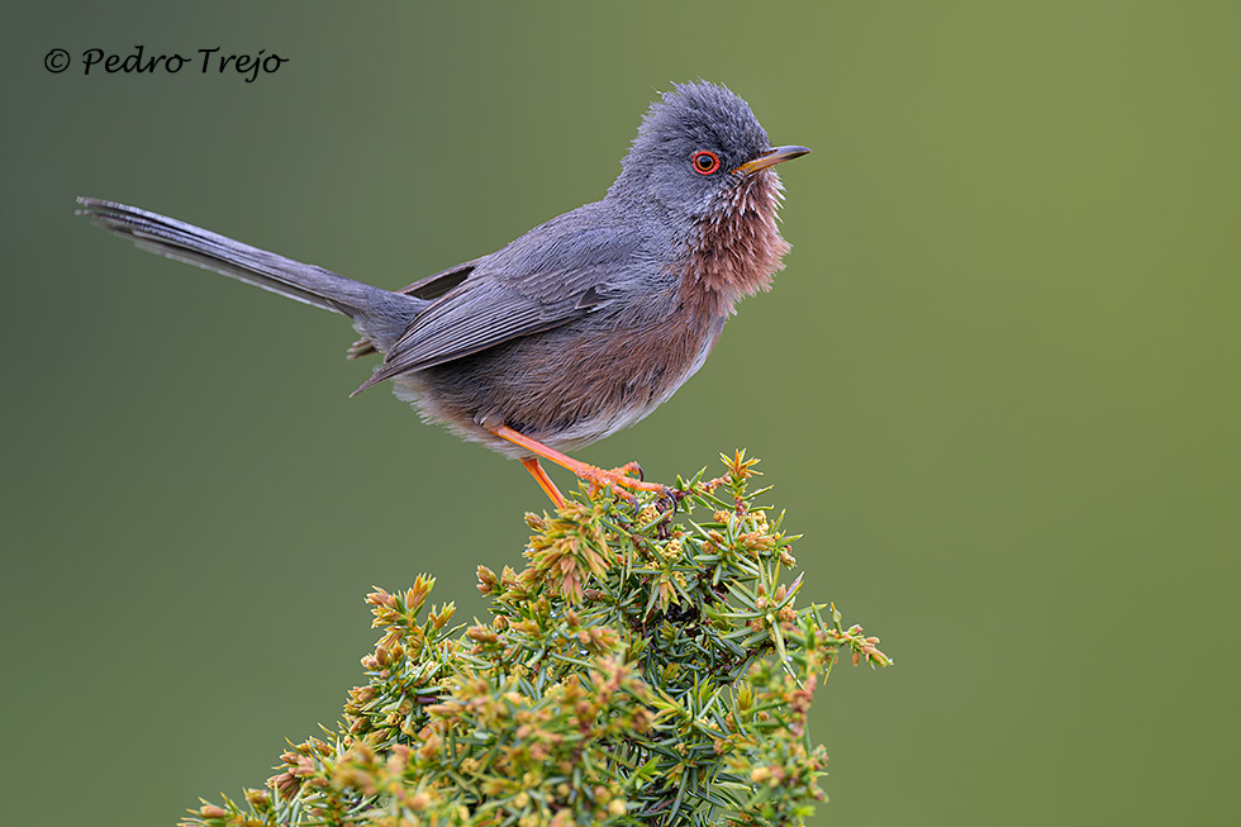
### Please tell me how long the small bird at (559, 294) is. No need to be exact.
approximately 12 cm

### Can I get the width of the small bird at (559, 294)? No need to be exact.
approximately 4 cm

### How far off is the small bird at (559, 294) from whoever took this picture? No need to be exact.
approximately 23 cm

